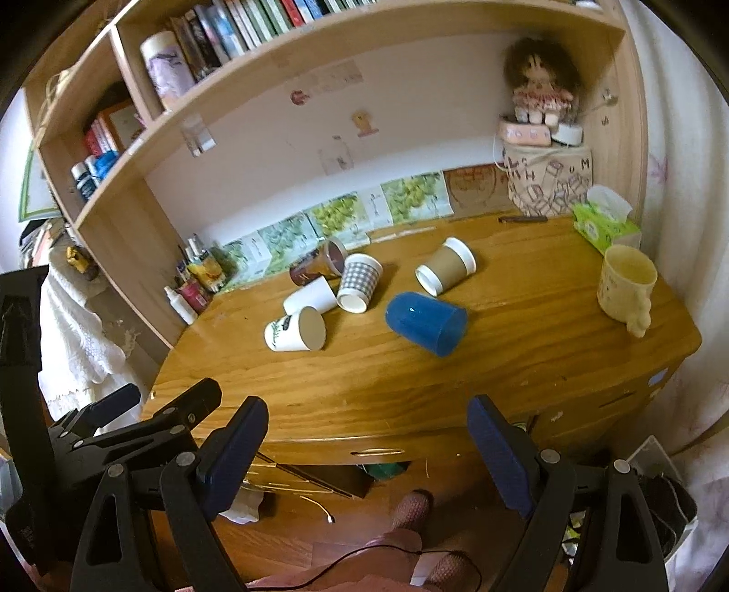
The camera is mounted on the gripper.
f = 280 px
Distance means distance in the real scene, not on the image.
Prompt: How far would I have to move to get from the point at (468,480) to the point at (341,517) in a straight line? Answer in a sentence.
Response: The direct distance between the point at (468,480) and the point at (341,517) works out to 491 mm.

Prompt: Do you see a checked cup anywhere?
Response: Yes.

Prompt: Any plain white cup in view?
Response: Yes.

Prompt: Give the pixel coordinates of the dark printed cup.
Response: (318,267)

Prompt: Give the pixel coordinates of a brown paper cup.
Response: (447,267)

